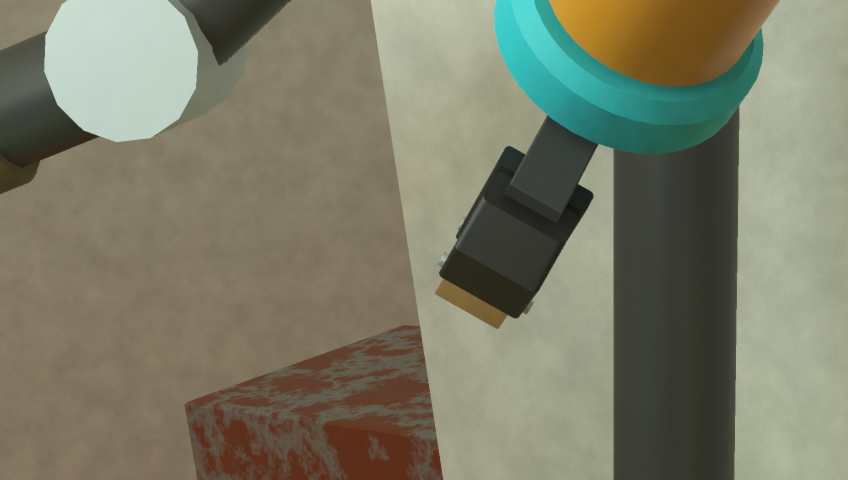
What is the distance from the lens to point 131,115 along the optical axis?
74.7 cm

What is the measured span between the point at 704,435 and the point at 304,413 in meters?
1.846

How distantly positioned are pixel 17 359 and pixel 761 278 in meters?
3.233

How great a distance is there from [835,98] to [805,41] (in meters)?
0.032

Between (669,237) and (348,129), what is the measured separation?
314.0 centimetres

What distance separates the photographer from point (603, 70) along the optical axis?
0.532 meters

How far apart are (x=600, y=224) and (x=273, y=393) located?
5.576ft

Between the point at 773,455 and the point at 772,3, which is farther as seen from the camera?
the point at 773,455

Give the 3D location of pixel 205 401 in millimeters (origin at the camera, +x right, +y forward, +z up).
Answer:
(-314, 2718, -232)

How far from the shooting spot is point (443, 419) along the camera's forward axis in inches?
46.46

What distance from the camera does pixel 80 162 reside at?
3933 mm

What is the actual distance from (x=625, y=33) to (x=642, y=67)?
1.3 centimetres

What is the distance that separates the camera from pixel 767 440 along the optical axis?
39.38 inches

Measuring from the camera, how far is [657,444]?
2.457 ft

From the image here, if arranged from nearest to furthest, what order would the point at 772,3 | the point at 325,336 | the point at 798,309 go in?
the point at 772,3, the point at 798,309, the point at 325,336

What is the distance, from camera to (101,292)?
398.0 centimetres

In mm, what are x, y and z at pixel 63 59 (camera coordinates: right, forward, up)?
(-143, 748, 71)

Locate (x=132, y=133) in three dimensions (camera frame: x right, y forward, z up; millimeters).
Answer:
(-115, 748, 42)

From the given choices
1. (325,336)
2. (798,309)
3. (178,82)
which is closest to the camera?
(178,82)

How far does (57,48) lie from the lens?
0.747m

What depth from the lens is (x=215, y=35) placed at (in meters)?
0.752

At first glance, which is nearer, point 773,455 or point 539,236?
point 539,236

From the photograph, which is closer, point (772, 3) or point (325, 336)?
point (772, 3)
